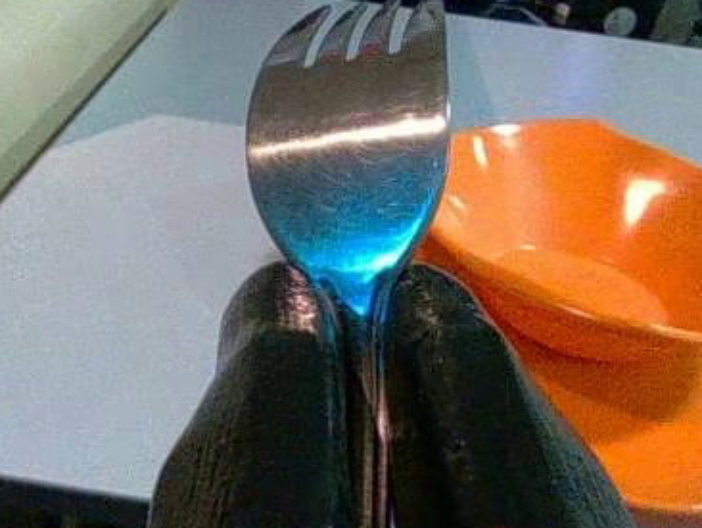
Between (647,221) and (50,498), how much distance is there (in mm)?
294

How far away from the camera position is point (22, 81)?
471 mm

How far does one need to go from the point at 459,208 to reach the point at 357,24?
0.243 metres

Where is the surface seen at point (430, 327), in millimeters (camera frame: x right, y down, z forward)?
(8, 6, 80)

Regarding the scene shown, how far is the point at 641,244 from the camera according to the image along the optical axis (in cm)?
38.3

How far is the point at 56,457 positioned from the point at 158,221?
0.515 feet

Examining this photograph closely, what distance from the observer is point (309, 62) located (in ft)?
0.384

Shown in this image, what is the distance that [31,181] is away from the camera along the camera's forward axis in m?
0.401

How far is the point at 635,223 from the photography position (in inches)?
15.25

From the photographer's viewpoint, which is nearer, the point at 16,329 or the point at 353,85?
the point at 353,85

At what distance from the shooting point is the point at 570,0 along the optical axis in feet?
3.464

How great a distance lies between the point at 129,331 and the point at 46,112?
0.873 feet

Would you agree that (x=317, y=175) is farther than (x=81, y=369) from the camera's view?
No

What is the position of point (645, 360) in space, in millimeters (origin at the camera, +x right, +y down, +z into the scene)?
(116, 38, 318)

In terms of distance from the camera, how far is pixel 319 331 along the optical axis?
0.273 ft

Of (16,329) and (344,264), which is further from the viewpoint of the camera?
(16,329)

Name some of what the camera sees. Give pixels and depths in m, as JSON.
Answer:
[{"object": "fork", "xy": [351, 143], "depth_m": 0.106}, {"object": "orange plate", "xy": [693, 432], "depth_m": 0.296}]

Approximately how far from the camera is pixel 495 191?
0.380 meters
